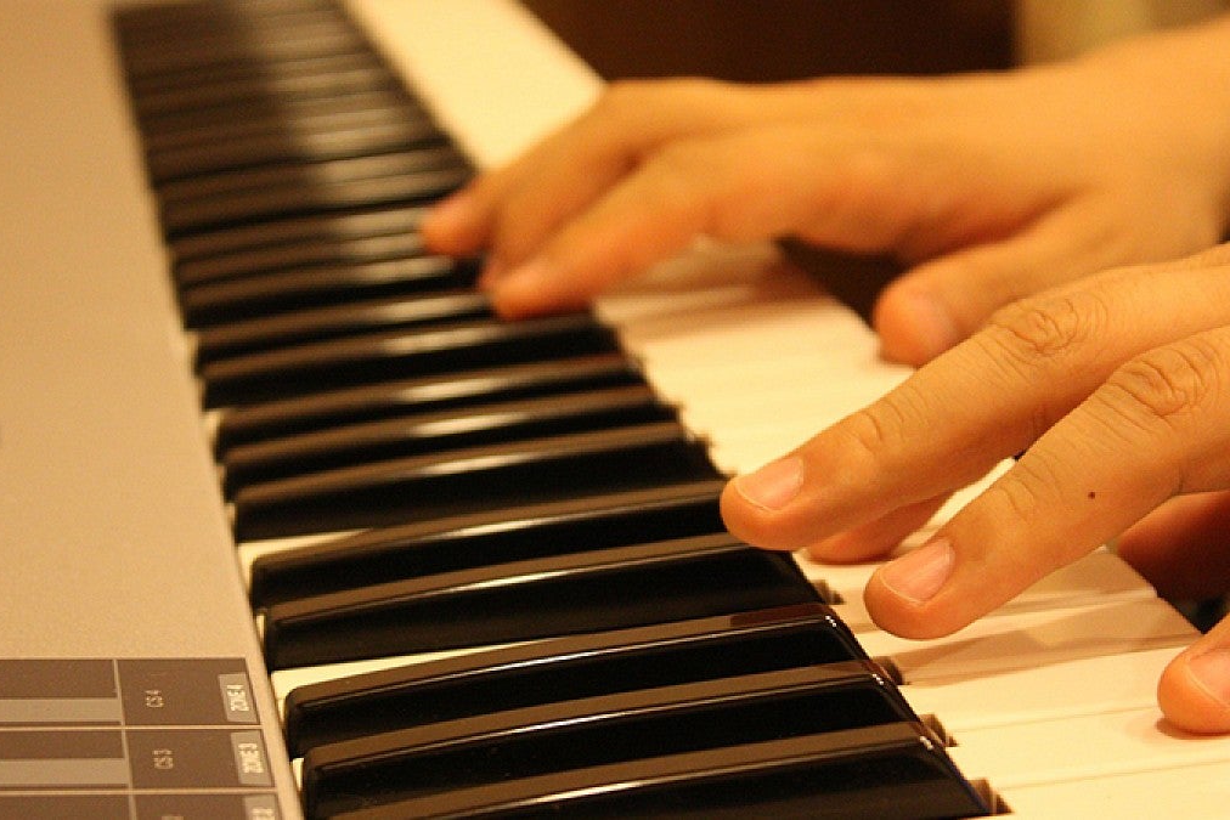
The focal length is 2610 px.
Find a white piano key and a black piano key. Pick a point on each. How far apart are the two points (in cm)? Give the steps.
White piano key: pixel (1034, 639), depth ≈ 39.5 cm
Black piano key: pixel (564, 669), depth ≈ 39.3 cm
Offset across the image ≈ 7.2 cm
Depth offset = 39.5 - 39.3 = 0.2 cm
Distance = √(offset across the image² + depth offset²) = √(7.2² + 0.2²) = 7.2 cm
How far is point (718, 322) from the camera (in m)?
0.522
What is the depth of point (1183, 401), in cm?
38.8
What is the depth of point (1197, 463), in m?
0.390
